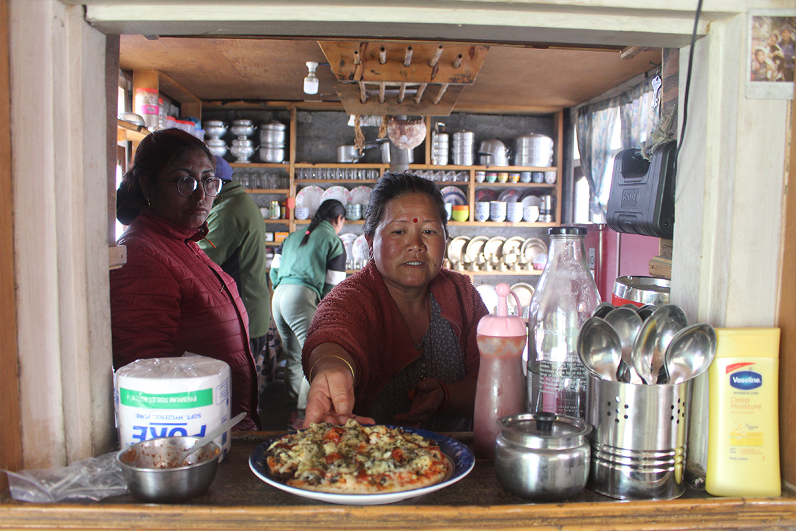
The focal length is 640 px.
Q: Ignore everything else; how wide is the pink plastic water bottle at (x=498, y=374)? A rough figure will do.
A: 6 cm
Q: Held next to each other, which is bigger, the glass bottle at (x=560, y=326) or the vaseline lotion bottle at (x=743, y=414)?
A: the glass bottle
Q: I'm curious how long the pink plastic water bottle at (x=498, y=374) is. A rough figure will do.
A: 23 cm
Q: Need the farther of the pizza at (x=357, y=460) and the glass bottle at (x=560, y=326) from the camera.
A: the glass bottle
